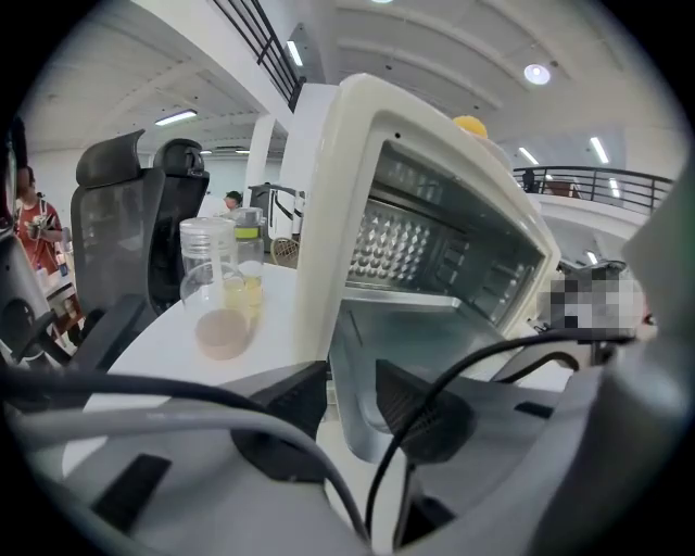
Q1. Tell me the distance from the viewpoint to the surface at (x=263, y=136). Measure in centimeters. Round it. Write numbers in words.
A1. Two hundred twelve centimetres.

Q2. Tell me the distance from the viewpoint to the surface at (x=285, y=251). Measure in centimeters. Round it. Write numbers in words.
A2. Two hundred sixty-six centimetres.

Q3. Tell me the distance from the viewpoint to the surface at (x=241, y=149). Measure in centimeters. Round it. Write numbers in words.
A3. Four hundred twenty-five centimetres.

Q4. Tell me the distance from the viewpoint to the surface at (x=313, y=142). Measure in centimeters. Round it. Write numbers in words.
A4. Two hundred eighty-six centimetres.

Q5. Tell me the distance from the viewpoint to the surface at (x=214, y=234). Measure in centimeters. Round it. Write numbers in words.
A5. Twelve centimetres.

Q6. Tell me the distance from the viewpoint to the surface at (x=289, y=261). Measure in centimeters. Round it. Write numbers in words.
A6. Two hundred fifty centimetres.

Q7. What's the 3D distance the surface at (x=285, y=251) to the surface at (x=289, y=261) (centimeters)? Round it. Write numbers in words.
A7. Twenty-eight centimetres.

Q8. If I'm looking through this camera, how far away is the surface at (x=251, y=160) (centimeters)? Round it. Write numbers in words.
A8. Two hundred twenty-four centimetres.

